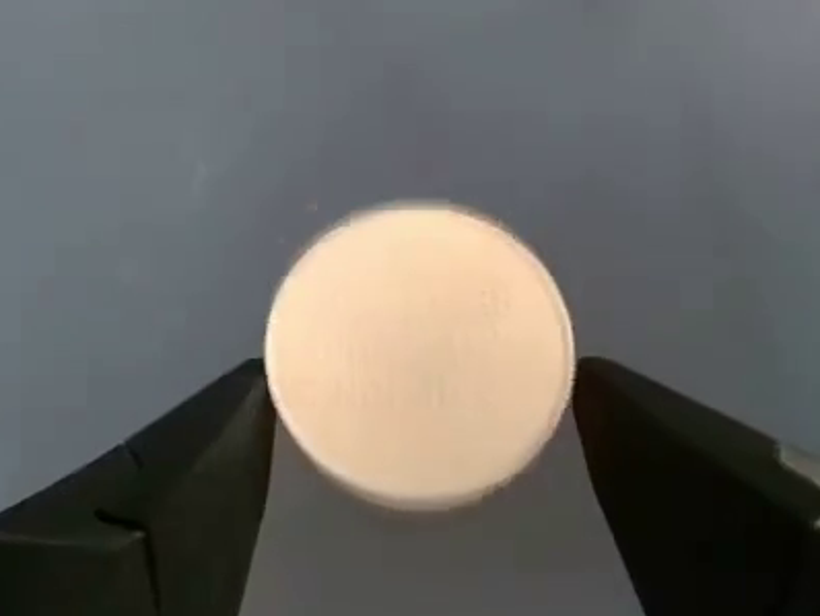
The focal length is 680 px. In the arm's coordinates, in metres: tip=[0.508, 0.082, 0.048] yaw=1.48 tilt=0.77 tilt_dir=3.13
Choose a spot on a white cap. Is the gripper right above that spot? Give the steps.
White cap: pixel (421, 353)
Going straight down, the gripper lands at: (444, 397)
Offset right in the picture: about -0.003 m
Offset up in the picture: about 0.003 m
Picture right, in the arm's axes = (cos(yaw), sin(yaw)) = (cos(1.48), sin(1.48)) = (0.091, 0.996)
Picture up, in the arm's axes = (-sin(yaw), cos(yaw)) = (-0.996, 0.091)
Move = offset right * picture right + offset up * picture up = -0.003 * (0.091, 0.996) + 0.003 * (-0.996, 0.091) = (-0.003, -0.003) m
New position = tip + move = (0.508, 0.082) + (-0.003, -0.003) = (0.505, 0.079) m
Length of the move = sqrt((-0.003)^2 + (-0.003)^2) = 0.004 m
Lined up (within 0.02 m)? 0.004 < 0.02, so yes
